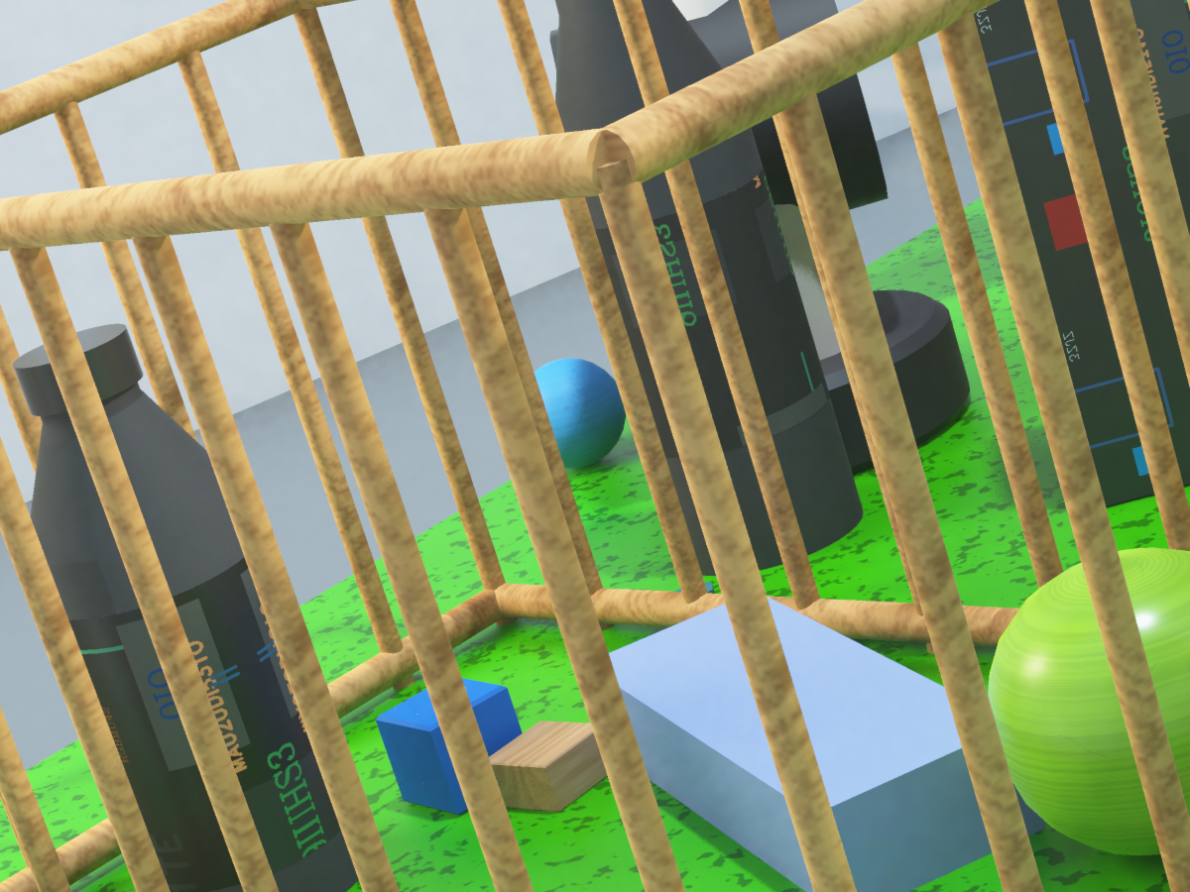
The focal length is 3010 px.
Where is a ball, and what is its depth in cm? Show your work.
Pixel: (581, 409)
Edge pixels: (569, 358), (601, 458)
Span in pixels = √((601 − 569)² + (458 − 358)²) = 105 px
True span ≈ 3.8 cm
Distance from the camera = focal length × true span / span in pixels = 3010 × 3.8 / 105 = 108.9 cm
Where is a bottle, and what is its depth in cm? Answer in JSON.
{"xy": [207, 621], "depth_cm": 75.4}
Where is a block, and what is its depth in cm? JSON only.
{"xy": [855, 738], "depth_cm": 70.8}
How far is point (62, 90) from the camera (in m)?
0.836
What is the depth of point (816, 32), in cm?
52.1
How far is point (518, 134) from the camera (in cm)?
422.6
